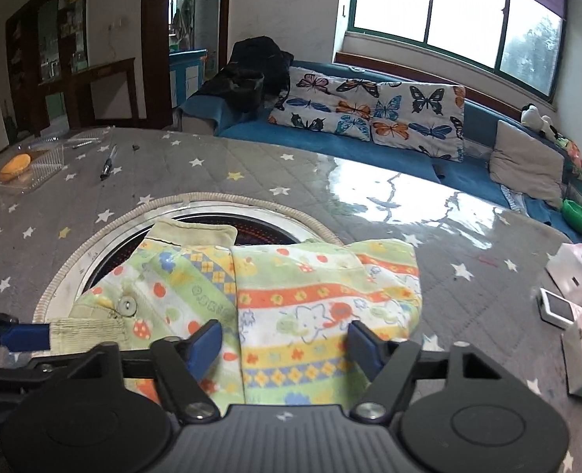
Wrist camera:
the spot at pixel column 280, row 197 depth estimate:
37.3 centimetres
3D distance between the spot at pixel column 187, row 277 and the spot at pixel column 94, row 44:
328.6 centimetres
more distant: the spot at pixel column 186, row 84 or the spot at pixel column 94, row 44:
the spot at pixel column 186, row 84
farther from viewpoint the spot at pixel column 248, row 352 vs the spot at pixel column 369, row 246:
the spot at pixel column 369, row 246
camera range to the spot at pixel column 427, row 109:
151.5 centimetres
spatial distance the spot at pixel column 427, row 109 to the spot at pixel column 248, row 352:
181.3 centimetres
